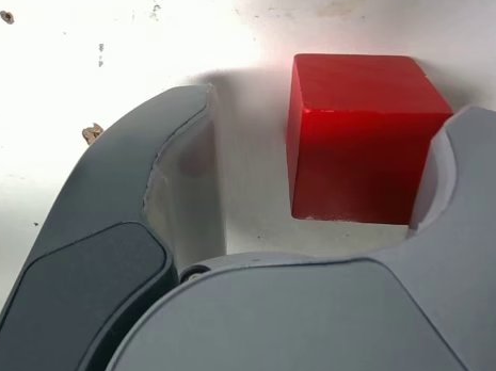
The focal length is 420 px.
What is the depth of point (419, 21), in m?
0.13
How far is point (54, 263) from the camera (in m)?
0.07
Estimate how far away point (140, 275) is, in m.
0.07
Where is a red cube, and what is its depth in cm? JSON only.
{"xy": [367, 115], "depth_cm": 10.8}
